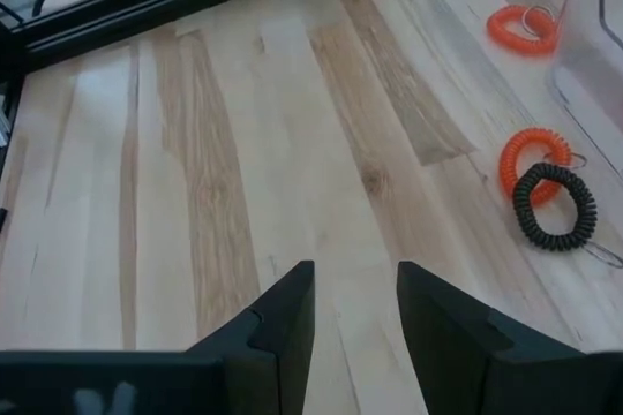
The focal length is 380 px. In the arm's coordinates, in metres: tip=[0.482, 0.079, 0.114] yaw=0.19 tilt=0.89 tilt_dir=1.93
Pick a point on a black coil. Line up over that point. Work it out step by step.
Black coil: pixel (543, 172)
Spot straight below the gripper: (381, 346)
Gap right in the picture ≈ 0.107 m
Gap up in the picture ≈ 0.095 m
Picture right, in the arm's axes = (cos(yaw), sin(yaw)) = (cos(0.19), sin(0.19)) = (0.982, 0.189)
Picture up, in the arm's axes = (-sin(yaw), cos(yaw)) = (-0.189, 0.982)
Move = gap right · picture right + gap up · picture up = 0.107 · (0.982, 0.189) + 0.095 · (-0.189, 0.982) = (0.087, 0.114) m
Target = tip + move = (0.482, 0.079) + (0.087, 0.114) = (0.569, 0.193) m
Distance to move = √(0.087² + 0.114²) = 0.143 m
Already lined up (within 0.02 m)? 0.143 ≥ 0.02, so no
